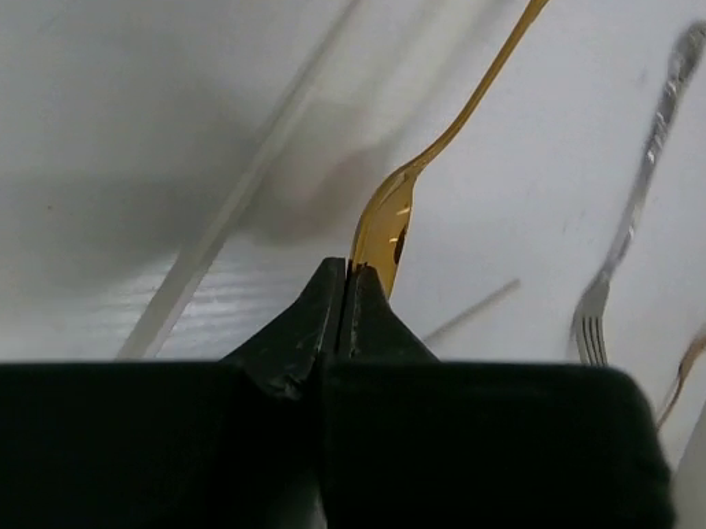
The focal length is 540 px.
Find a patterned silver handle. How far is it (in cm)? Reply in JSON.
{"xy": [687, 52], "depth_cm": 26.5}
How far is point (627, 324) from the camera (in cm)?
32.5
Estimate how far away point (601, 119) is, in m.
0.240
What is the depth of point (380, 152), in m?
0.174
